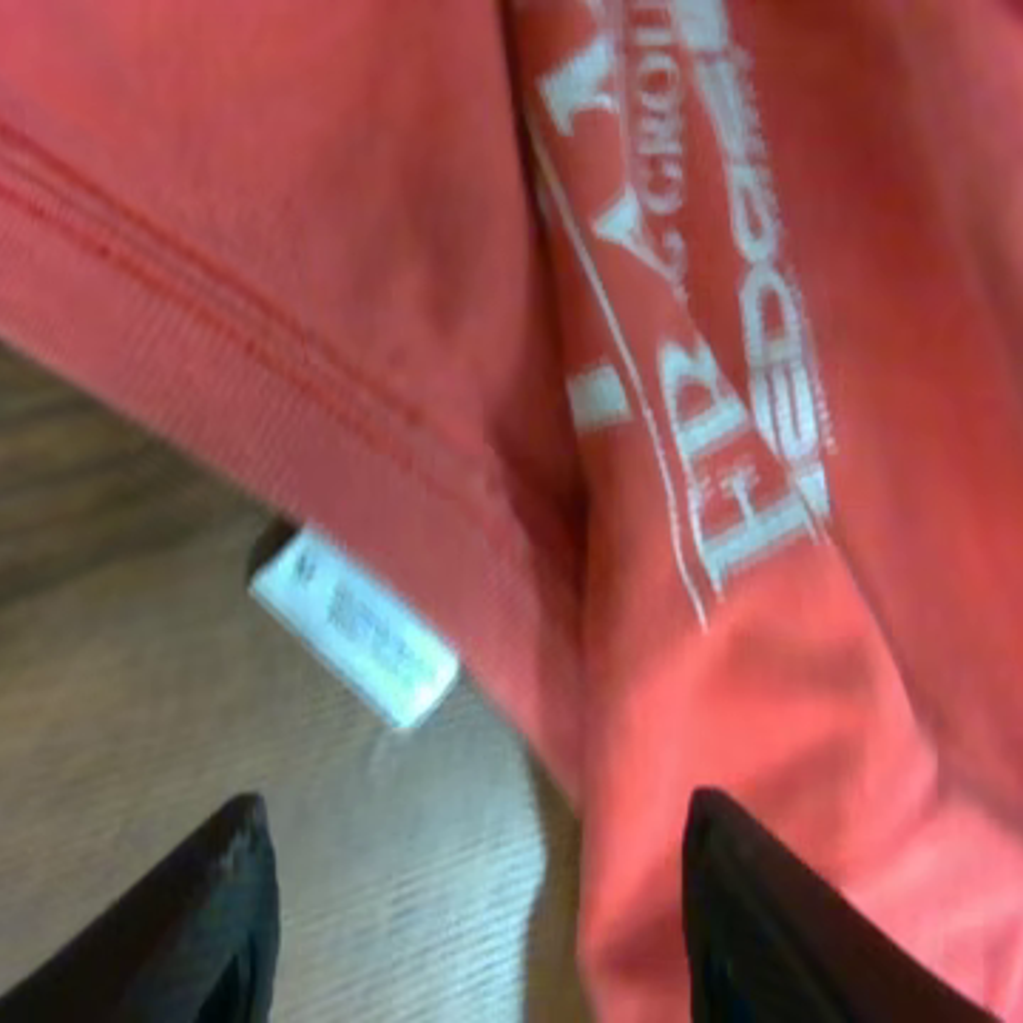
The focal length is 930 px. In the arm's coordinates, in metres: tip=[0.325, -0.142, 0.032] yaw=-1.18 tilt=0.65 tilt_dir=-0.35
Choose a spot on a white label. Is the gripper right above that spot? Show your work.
White label: at (333, 606)
Where the gripper would land: (337, 742)
Gap right in the picture ≈ -0.001 m
Gap up in the picture ≈ 0.020 m
Picture right, in the arm's axes = (cos(yaw), sin(yaw)) = (cos(-1.18), sin(-1.18)) = (0.381, -0.925)
Picture up, in the arm's axes = (-sin(yaw), cos(yaw)) = (0.925, 0.381)
Move = gap right · picture right + gap up · picture up = -0.001 · (0.381, -0.925) + 0.020 · (0.925, 0.381) = (0.018, 0.009) m
New position = tip + move = (0.325, -0.142) + (0.018, 0.009) = (0.343, -0.133) m
Length of the move = √(0.018² + 0.009²) = 0.02012 m
Lined up (within 0.02 m)? 0.02012 ≥ 0.02, so no
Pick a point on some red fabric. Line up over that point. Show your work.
Red fabric: at (947, 245)
Where the gripper would land: (337, 742)
Gap right in the picture ≈ 0.132 m
Gap up in the picture ≈ 0.092 m
Picture right, in the arm's axes = (cos(yaw), sin(yaw)) = (cos(-1.18), sin(-1.18)) = (0.381, -0.925)
Picture up, in the arm's axes = (-sin(yaw), cos(yaw)) = (0.925, 0.381)
Move = gap right · picture right + gap up · picture up = 0.132 · (0.381, -0.925) + 0.092 · (0.925, 0.381) = (0.135, -0.087) m
New position = tip + move = (0.325, -0.142) + (0.135, -0.087) = (0.460, -0.229) m
Length of the move = √(0.135² + (-0.087)²) = 0.161 m
Lined up already (within 0.02 m)? 0.161 ≥ 0.02, so no
